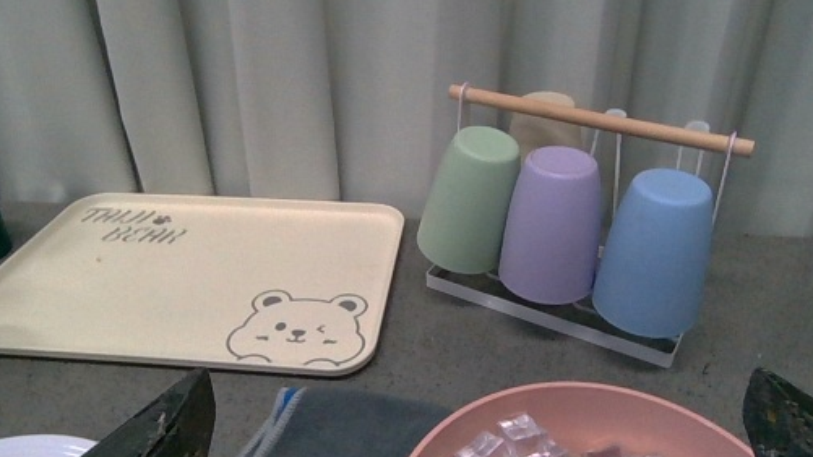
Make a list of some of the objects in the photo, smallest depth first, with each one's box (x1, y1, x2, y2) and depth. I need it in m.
- plastic cup: [592, 169, 712, 339]; 0.449 m
- plastic cup: [498, 146, 602, 305]; 0.476 m
- plastic cup: [417, 126, 519, 274]; 0.523 m
- cup drying rack: [427, 83, 755, 368]; 0.538 m

